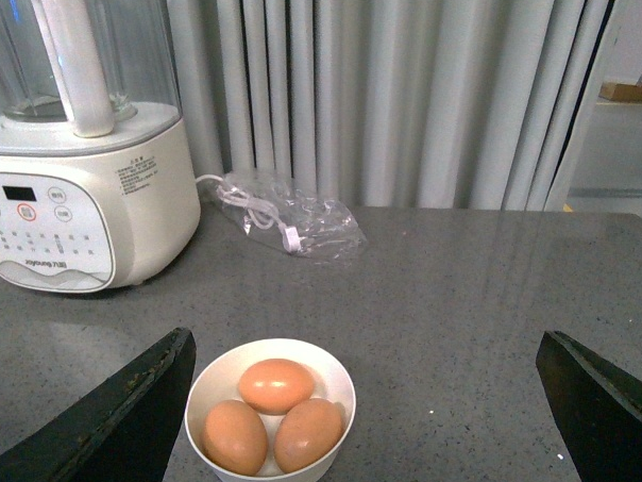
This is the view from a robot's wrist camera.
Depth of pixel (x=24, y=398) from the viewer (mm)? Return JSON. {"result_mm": 353}
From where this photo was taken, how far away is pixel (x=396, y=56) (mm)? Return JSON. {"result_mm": 562}
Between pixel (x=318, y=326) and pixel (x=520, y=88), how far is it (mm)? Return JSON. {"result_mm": 423}
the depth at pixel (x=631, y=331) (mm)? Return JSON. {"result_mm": 422}
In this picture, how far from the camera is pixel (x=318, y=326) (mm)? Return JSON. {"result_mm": 430}
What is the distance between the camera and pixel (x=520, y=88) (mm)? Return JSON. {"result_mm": 569}
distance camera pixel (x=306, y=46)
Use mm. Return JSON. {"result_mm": 547}
